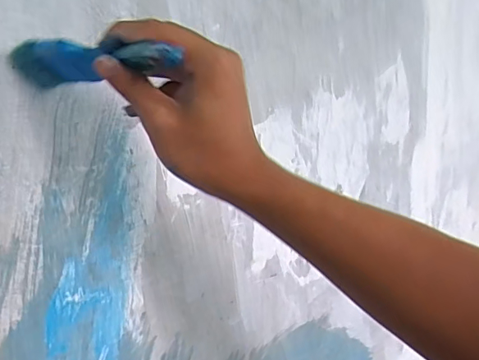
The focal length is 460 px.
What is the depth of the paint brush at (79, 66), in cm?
33.7
